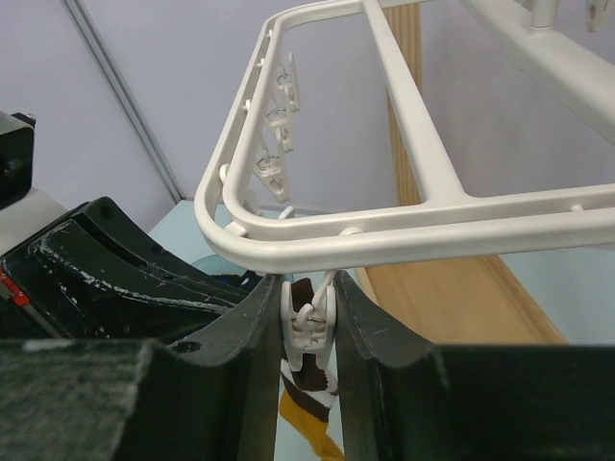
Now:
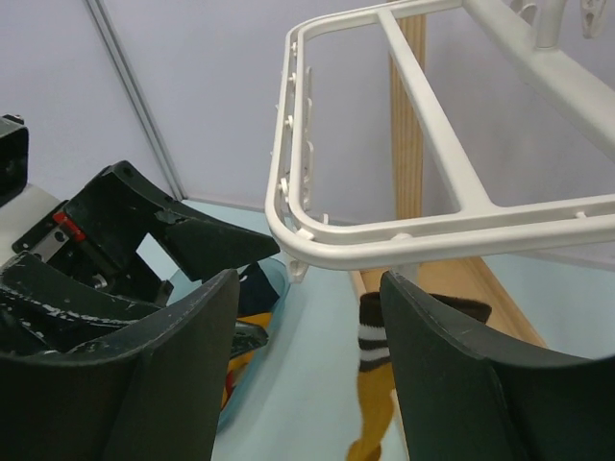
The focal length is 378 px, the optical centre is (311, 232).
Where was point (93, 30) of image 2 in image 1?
[75, 31]
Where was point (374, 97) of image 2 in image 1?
[370, 85]
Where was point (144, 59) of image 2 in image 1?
[130, 58]
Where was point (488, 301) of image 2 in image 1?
[500, 292]
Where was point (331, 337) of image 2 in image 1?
hidden
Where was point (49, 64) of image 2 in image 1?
[31, 71]
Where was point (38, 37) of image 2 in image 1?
[17, 43]
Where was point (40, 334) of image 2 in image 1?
moved
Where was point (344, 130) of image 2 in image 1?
[341, 121]
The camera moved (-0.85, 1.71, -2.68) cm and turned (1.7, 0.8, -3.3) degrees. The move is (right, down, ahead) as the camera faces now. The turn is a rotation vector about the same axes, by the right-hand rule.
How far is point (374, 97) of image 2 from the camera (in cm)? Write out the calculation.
In image 1: (370, 85)
Lens distortion: small
Corrected for the turn = (370, 85) rotated by (-1.7, -0.8, 3.3) degrees = (372, 101)
Disparity in y = 101 − 97 = 4 px, too small to triangulate
Estimated depth ≈ 70.2 cm
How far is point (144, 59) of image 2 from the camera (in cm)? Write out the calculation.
In image 1: (130, 58)
Lens distortion: small
Corrected for the turn = (130, 58) rotated by (-1.7, -0.8, 3.3) degrees = (136, 60)
Disparity in x = 136 − 144 = -8 px, too small to triangulate
Estimated depth ≈ 90.1 cm
